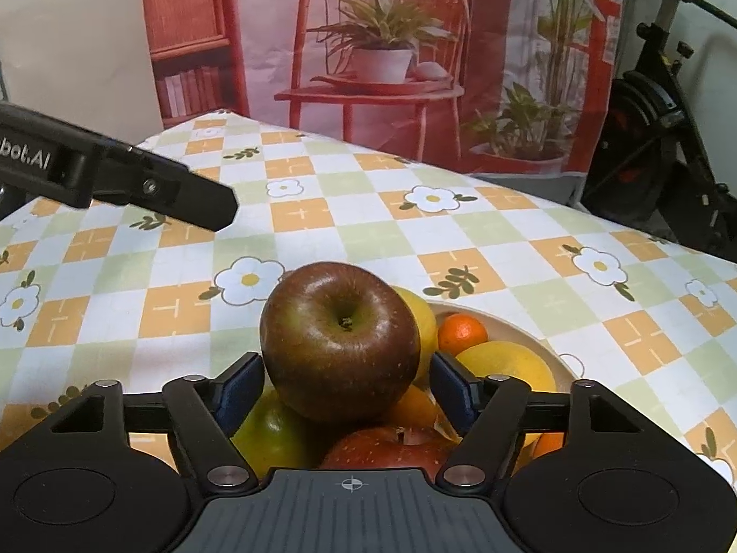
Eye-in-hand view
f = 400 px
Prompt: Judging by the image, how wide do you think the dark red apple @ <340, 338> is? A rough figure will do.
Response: The real-world width of the dark red apple @ <340, 338> is close to 5 cm.

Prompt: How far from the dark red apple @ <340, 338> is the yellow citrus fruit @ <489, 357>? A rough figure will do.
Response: From the yellow citrus fruit @ <489, 357> to the dark red apple @ <340, 338> it is 8 cm.

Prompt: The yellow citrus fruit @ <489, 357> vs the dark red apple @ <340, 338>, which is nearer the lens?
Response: Of the yellow citrus fruit @ <489, 357> and the dark red apple @ <340, 338>, nearest the camera position is the dark red apple.

